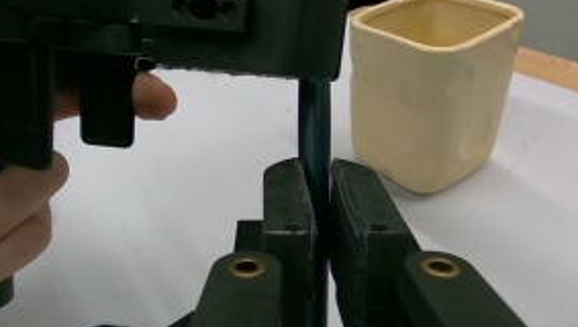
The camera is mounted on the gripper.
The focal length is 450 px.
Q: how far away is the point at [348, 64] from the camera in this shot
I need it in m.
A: 0.478
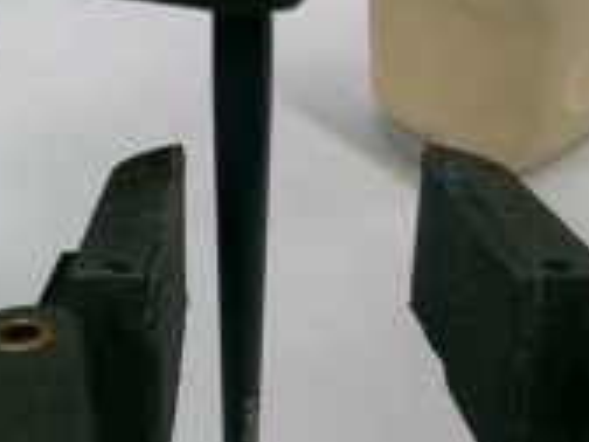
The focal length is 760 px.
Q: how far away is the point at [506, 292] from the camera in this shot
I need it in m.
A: 0.079
